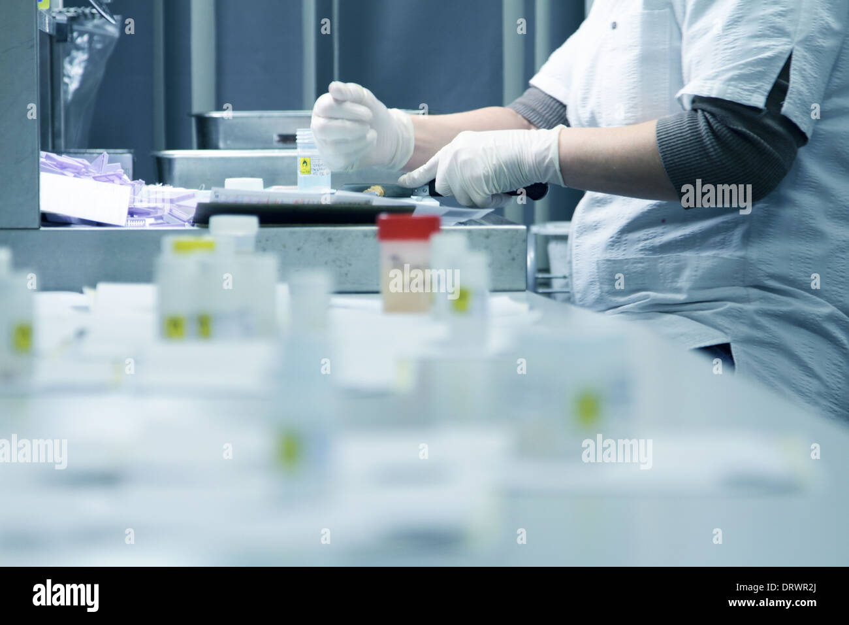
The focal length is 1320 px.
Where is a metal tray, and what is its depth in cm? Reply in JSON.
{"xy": [248, 167], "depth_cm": 184.6}
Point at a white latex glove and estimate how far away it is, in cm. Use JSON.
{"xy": [492, 165], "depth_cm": 145.2}
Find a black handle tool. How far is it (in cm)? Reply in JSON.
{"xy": [529, 191], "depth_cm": 159.9}
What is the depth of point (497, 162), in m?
1.449
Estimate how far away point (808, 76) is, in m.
1.336
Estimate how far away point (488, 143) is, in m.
1.446
